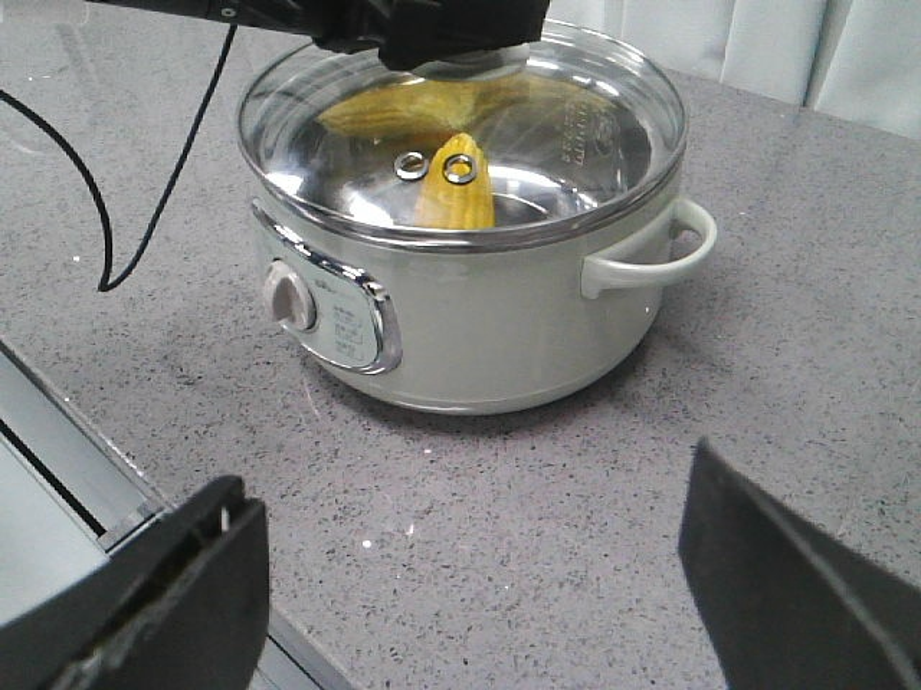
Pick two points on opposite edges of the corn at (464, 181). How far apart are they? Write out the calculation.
Physical size ≈ 3.8 cm
Opposite edges: (422, 181), (490, 181)
Size in pixels = 490 - 422 = 68 px
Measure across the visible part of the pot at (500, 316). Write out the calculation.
Physical size ≈ 22.5 cm
Opposite edges: (258, 244), (689, 200)
Size in pixels = √((689 - 258)² + (244 - 200)²) = 433 px
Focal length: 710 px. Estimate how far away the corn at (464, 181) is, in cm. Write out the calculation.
Depth = focal length × physical size / size in pixels = 710 × 3.8 / 68 = 39.7 cm
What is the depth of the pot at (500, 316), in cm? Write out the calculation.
Depth = focal length × physical size / size in pixels = 710 × 22.5 / 433 = 36.9 cm
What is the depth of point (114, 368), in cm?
45.5
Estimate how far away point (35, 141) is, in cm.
67.2
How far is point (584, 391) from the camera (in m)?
0.430
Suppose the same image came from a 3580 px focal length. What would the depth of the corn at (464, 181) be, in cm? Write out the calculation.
Depth = focal length × physical size / size in pixels = 3580 × 3.8 / 68 = 200.1 cm
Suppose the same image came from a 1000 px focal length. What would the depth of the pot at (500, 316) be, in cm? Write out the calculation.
Depth = focal length × physical size / size in pixels = 1000 × 22.5 / 433 = 52.0 cm
